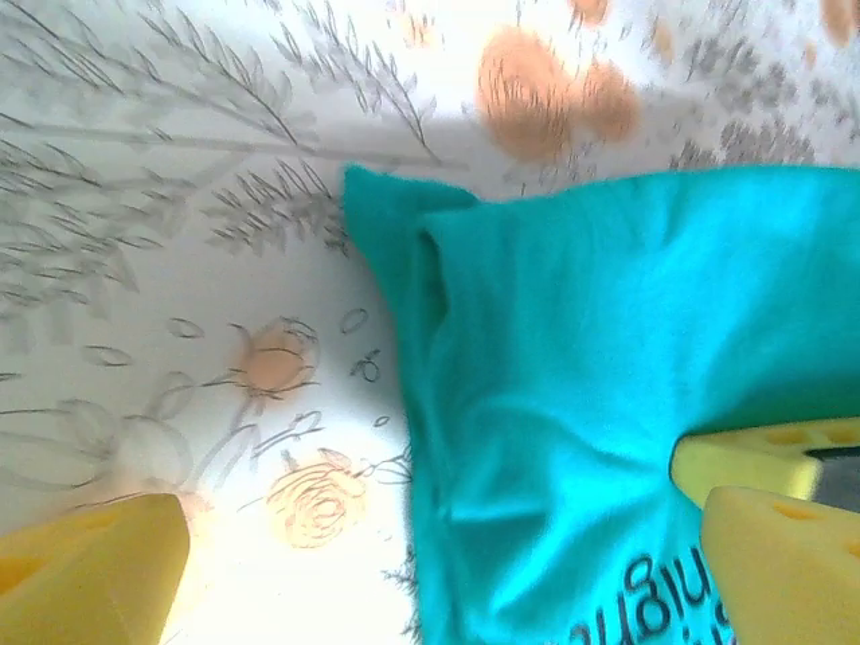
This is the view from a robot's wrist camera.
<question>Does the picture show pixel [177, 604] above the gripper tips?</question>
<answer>No.</answer>
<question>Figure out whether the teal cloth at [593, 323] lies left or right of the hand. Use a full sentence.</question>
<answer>Horizontally, the teal cloth at [593, 323] is offset from the gripper to the right.</answer>
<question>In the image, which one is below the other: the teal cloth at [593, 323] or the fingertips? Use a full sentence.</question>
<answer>The fingertips appear below the teal cloth at [593, 323] in the image.</answer>
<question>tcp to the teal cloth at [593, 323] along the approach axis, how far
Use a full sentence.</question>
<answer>Along the tool axis, the teal cloth at [593, 323] sits beyond the tool tip by 54 millimeters.</answer>
